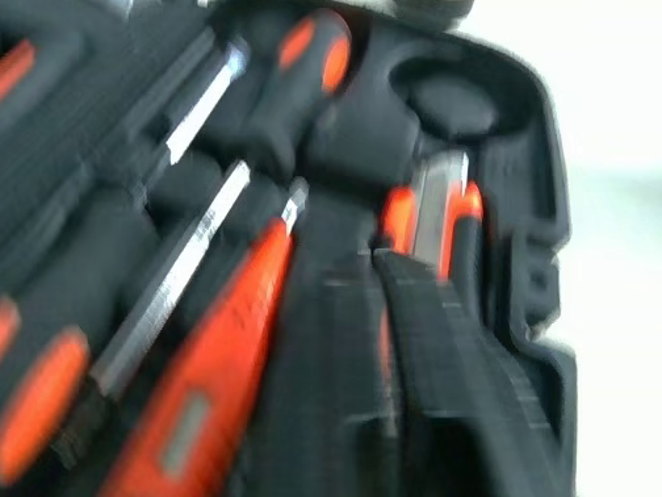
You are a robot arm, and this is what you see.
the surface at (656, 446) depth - 5.4 inches
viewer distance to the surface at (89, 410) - 4.0 inches
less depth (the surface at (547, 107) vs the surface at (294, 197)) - The surface at (294, 197)
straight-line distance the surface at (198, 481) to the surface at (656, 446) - 4.7 inches
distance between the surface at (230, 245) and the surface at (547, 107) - 4.9 inches
